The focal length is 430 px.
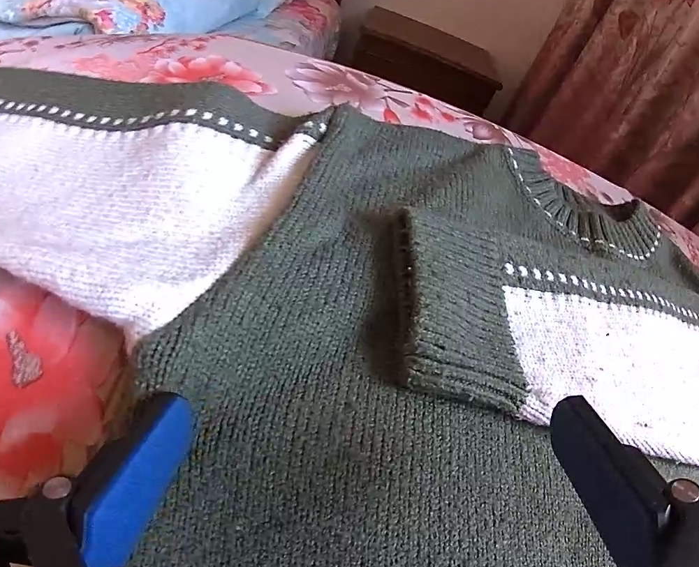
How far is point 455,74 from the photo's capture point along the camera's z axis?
1.166 meters

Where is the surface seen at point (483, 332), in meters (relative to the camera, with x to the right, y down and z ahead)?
(0.048, 0.018, 0.149)

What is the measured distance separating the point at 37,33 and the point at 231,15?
43.6 cm

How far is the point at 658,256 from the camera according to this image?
0.259 m

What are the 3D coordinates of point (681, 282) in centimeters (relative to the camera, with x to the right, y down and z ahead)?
(24.8, 0.2, 25.2)

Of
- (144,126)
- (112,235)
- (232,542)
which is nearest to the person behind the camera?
(232,542)

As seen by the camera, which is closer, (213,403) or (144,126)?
(213,403)

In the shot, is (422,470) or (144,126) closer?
(422,470)

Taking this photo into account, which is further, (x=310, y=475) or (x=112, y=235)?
(x=112, y=235)

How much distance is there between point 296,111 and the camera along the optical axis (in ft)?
0.820

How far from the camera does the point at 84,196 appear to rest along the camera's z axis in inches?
5.83

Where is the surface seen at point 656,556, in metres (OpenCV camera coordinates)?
(0.052, 0.049, 0.049)

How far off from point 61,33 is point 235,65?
47.8cm

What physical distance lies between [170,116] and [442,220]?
0.140 m

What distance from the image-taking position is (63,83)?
19.6 cm

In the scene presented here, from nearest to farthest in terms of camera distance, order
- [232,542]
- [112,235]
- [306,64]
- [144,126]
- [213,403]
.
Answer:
[232,542] < [213,403] < [112,235] < [144,126] < [306,64]

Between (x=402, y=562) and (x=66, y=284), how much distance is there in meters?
0.135

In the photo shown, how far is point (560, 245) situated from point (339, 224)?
0.132 meters

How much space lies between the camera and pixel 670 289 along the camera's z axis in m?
0.223

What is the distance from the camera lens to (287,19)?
3.111ft

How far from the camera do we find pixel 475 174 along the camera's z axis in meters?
0.228

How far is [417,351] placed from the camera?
0.136 m

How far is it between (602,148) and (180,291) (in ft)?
3.324
